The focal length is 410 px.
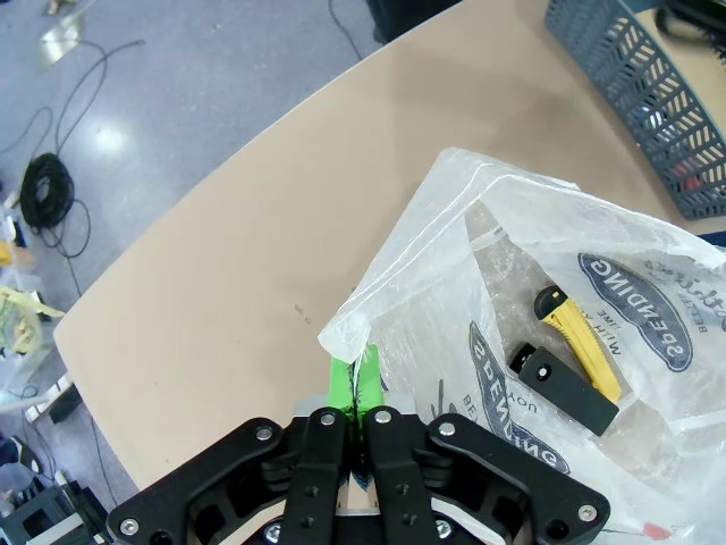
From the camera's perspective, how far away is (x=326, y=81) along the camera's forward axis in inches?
51.38

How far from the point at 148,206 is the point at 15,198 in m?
0.939

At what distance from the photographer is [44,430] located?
1.522 meters

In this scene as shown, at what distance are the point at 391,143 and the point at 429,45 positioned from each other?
114 millimetres

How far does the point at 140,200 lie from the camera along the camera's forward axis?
140.0 cm

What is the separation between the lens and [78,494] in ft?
4.772

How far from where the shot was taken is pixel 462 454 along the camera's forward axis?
9.3 centimetres

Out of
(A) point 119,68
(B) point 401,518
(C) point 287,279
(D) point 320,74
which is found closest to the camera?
(B) point 401,518

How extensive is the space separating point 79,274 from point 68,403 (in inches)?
23.02

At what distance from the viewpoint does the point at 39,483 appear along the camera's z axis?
1.562 m

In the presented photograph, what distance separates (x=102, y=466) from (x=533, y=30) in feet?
6.791

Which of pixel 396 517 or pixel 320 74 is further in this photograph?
pixel 320 74

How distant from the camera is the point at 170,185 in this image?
138.1 centimetres

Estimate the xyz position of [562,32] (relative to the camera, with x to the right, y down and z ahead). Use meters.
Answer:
(0.201, -0.246, 0.327)

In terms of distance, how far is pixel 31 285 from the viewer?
142.7cm

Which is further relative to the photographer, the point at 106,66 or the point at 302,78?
the point at 106,66

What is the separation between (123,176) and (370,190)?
4.741 ft

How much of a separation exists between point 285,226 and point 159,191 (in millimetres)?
1239

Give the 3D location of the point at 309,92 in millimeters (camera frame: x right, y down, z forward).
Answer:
(-180, -636, 1313)

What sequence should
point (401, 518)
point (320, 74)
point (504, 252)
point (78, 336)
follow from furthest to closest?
point (320, 74) > point (78, 336) > point (504, 252) > point (401, 518)

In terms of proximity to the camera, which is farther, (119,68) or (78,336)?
(119,68)

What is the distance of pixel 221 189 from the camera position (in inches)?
15.65

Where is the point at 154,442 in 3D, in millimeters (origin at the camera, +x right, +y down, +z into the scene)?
(-241, 192, 413)
